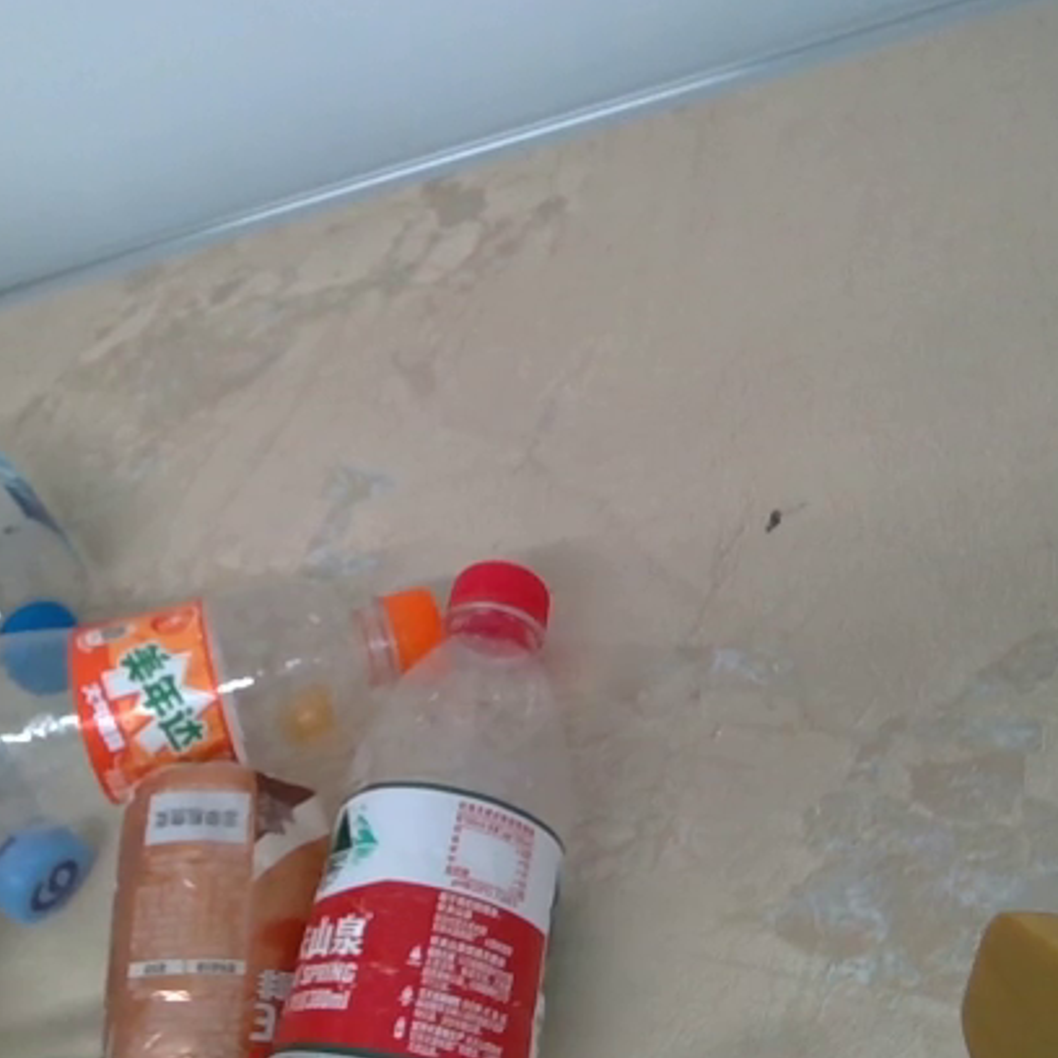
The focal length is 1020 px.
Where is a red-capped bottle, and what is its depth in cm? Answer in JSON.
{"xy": [429, 973], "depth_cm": 22.8}
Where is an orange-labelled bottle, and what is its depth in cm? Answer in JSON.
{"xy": [182, 701], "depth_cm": 30.0}
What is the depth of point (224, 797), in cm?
27.7
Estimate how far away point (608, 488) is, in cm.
36.9
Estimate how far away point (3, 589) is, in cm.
37.7
